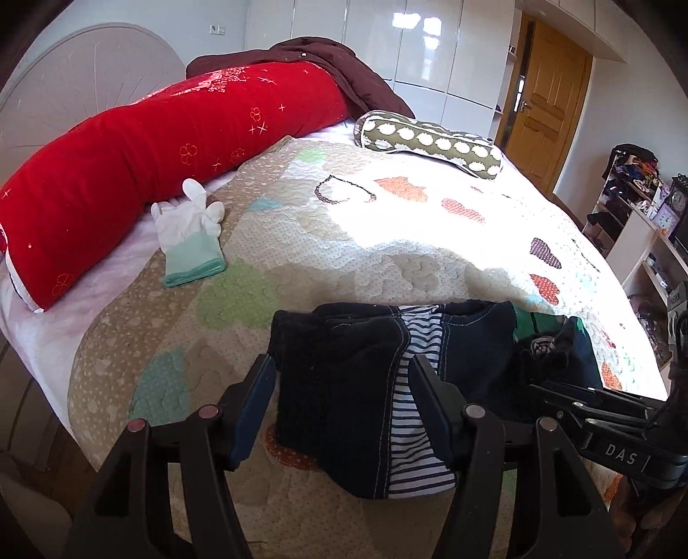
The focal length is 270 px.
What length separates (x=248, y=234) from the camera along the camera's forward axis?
0.303 meters

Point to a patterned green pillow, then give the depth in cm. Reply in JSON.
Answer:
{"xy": [430, 142], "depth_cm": 58.0}

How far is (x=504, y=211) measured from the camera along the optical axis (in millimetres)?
458

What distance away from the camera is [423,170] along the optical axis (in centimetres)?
54.3

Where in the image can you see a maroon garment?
(336, 60)

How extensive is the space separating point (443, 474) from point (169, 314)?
253 mm

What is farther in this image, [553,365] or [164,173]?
[164,173]

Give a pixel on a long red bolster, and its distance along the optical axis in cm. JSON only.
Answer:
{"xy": [151, 172], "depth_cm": 27.5}

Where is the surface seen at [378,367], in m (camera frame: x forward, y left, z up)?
(0.168, -0.024, -0.052)

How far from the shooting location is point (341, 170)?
0.498m

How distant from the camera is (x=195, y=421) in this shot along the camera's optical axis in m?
0.065

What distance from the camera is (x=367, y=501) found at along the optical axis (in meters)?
0.133

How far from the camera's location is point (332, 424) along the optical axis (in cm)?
14.7

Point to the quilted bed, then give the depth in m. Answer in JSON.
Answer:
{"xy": [344, 224], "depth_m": 0.345}

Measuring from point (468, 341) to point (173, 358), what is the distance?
0.798 ft

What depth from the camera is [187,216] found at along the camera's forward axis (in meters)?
0.288

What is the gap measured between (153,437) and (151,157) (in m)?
0.375

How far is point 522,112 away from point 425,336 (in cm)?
296.4

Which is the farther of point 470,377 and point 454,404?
point 470,377

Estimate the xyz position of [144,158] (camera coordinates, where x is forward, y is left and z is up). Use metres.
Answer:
(0.256, 0.273, 0.182)

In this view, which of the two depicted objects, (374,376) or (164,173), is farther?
(164,173)
